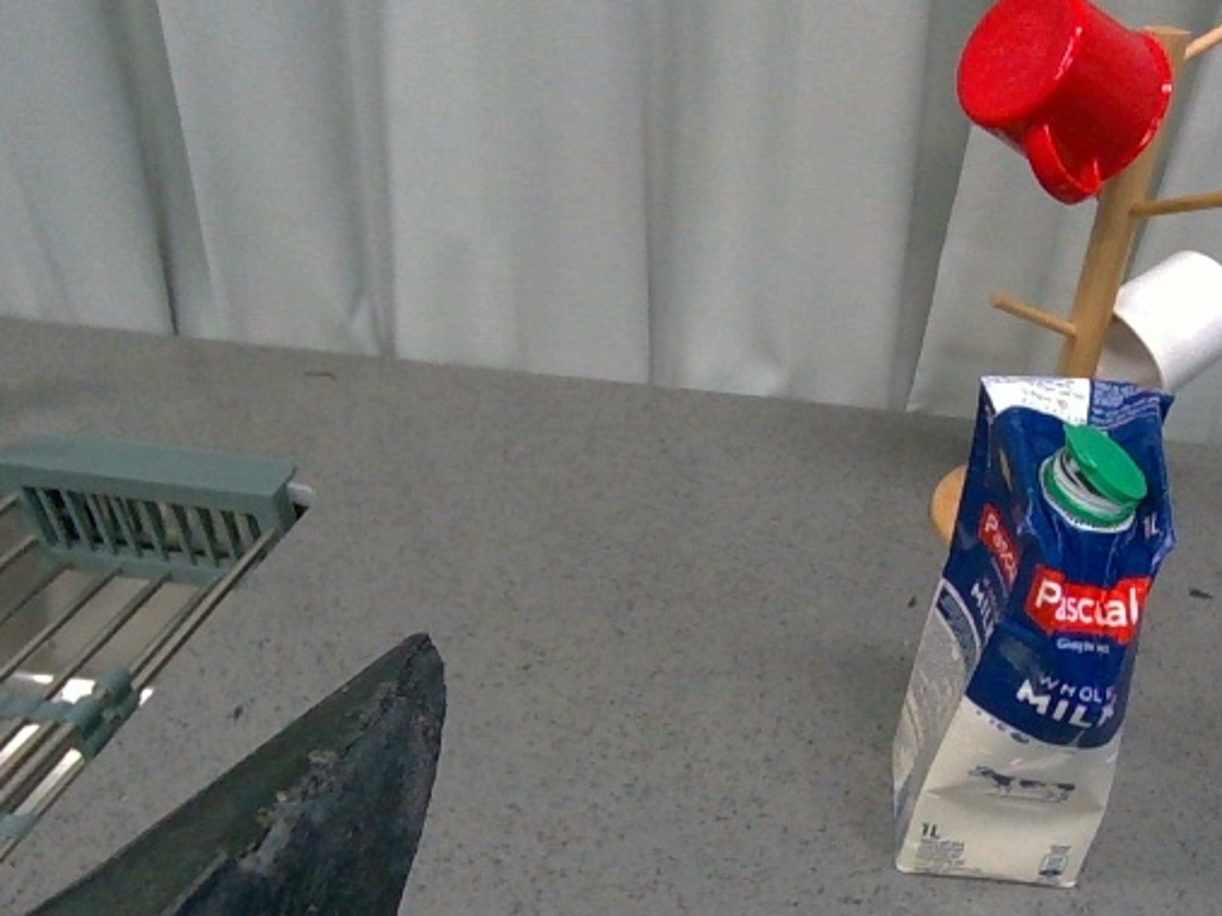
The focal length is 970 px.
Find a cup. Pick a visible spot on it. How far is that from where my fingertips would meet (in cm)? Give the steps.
Where the fingertips would meet: at (846, 672), depth ~ 10.2 cm
Cup: at (1179, 314), depth ~ 51.4 cm
Forward = object depth - fingertip depth = 51.4 - 10.2 = 41.2 cm
Right of the fingertips ~ 22.1 cm
Down from the fingertips ~ -11.7 cm
Straight-line distance = sqrt(forward**2 + right**2 + down**2) = sqrt(41.2**2 + 22.1**2 + (-11.7)**2) = 48.2 cm
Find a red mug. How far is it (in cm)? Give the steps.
Location: (1073, 85)
Opposite edges: (990, 9), (1139, 150)
Span in the image = sqrt((1139 - 990)**2 + (150 - 9)**2) = 205 px
Actual span ~ 9.1 cm
Depth = focal length * actual span / span in the image = 970 * 9.1 / 205 = 43.1 cm
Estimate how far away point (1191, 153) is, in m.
0.59
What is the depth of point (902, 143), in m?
0.62
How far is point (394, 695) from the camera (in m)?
0.09
